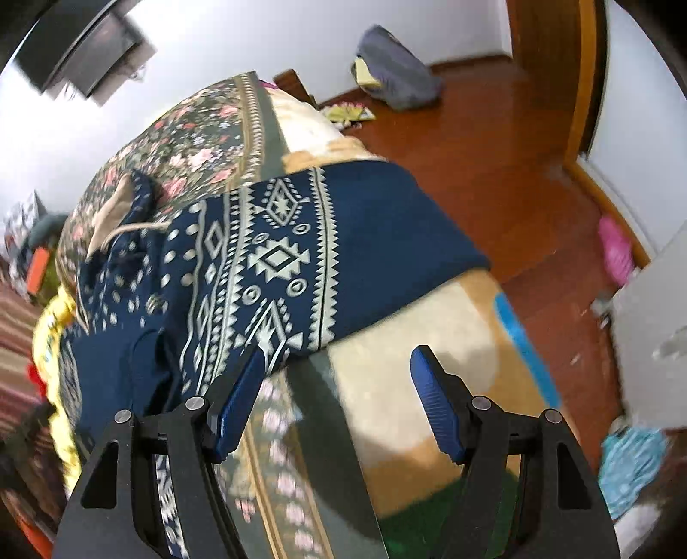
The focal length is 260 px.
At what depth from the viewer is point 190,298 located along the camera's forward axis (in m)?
0.168

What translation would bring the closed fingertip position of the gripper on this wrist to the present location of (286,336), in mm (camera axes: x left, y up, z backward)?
(29, 7, -15)

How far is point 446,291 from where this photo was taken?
16.0 cm

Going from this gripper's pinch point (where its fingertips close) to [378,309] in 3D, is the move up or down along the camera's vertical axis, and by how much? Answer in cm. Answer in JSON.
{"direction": "up", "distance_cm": 2.2}

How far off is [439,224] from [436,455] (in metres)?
0.166

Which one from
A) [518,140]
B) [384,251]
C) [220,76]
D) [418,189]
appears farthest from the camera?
[220,76]

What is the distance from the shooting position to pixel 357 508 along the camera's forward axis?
0.095 metres

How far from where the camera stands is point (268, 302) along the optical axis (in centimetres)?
15.8

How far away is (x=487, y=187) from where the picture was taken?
0.743 meters

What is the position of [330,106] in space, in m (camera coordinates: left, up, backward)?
(0.025, 0.915, -1.149)

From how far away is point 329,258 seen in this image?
0.169 metres

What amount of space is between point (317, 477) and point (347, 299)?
0.100 meters

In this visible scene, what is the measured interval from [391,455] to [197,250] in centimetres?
18.5

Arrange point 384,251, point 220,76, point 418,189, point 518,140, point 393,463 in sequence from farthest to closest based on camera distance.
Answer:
1. point 220,76
2. point 518,140
3. point 418,189
4. point 384,251
5. point 393,463

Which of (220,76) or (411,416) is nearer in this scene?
(411,416)

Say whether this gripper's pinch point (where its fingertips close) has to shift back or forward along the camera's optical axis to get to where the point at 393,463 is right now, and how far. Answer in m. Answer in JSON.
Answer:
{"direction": "back", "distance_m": 0.026}

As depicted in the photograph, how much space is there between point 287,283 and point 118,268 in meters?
0.190

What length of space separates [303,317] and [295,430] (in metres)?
0.063

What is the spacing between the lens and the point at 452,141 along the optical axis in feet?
2.848

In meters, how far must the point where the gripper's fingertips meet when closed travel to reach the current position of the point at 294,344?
0.027

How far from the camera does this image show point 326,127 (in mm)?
382

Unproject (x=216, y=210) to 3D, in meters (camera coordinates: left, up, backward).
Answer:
(0.095, 0.059, -0.191)

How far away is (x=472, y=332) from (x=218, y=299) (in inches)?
6.55

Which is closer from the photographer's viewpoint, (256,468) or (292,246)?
(256,468)

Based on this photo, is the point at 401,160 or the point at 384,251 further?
the point at 401,160

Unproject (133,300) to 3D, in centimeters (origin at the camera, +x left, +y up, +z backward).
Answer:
(20.0, -1.6, -20.7)

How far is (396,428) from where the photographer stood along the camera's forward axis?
0.113 metres
